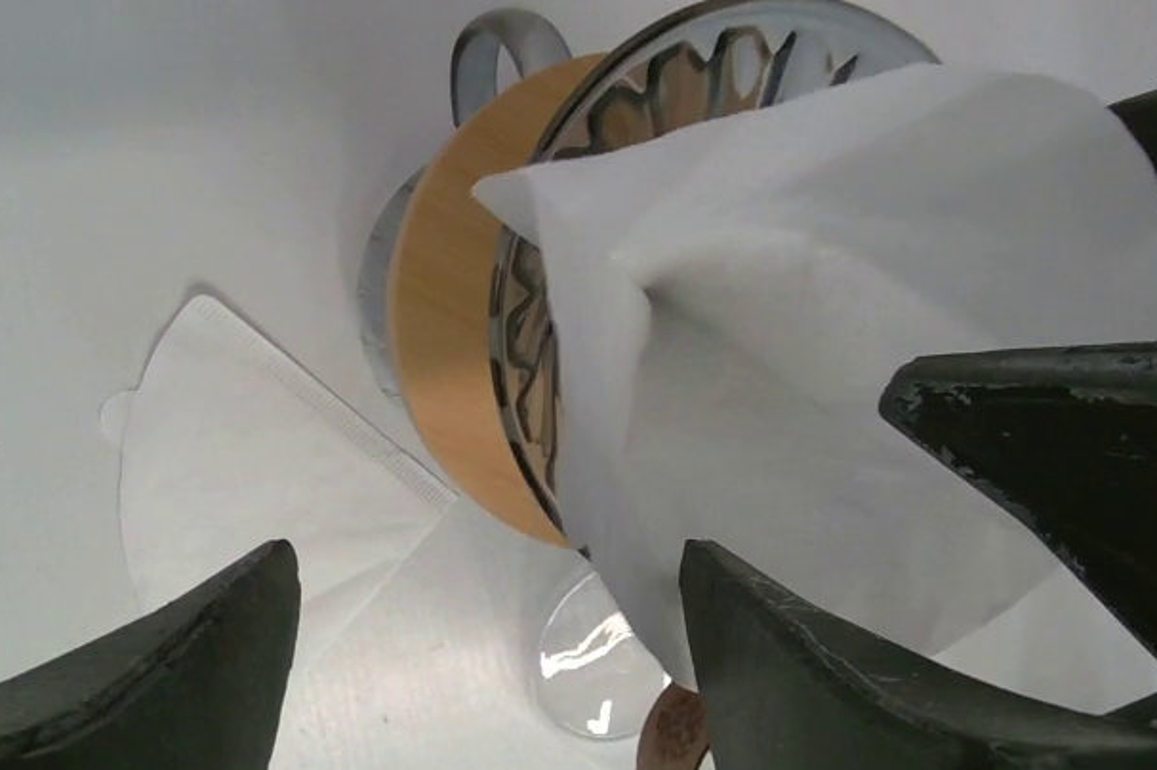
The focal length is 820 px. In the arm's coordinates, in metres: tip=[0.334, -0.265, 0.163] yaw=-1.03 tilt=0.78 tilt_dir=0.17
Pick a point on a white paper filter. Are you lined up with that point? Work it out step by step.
White paper filter: pixel (866, 227)
Spot straight below the gripper: (351, 445)
Gap right in the image ~ 0.054 m
Gap up in the image ~ 0.057 m
Image right, in the arm's axes = (cos(yaw), sin(yaw)) = (cos(-1.03), sin(-1.03)) = (0.515, -0.857)
Image up, in the arm's axes = (-sin(yaw), cos(yaw)) = (0.857, 0.515)
Move = gap right * image right + gap up * image up = 0.054 * (0.515, -0.857) + 0.057 * (0.857, 0.515) = (0.077, -0.017) m
Target = tip + move = (0.334, -0.265) + (0.077, -0.017) = (0.411, -0.282) m
Distance to move = sqrt(0.077**2 + (-0.017)**2) = 0.079 m
Lined up (within 0.02 m)? 0.079 >= 0.02, so no
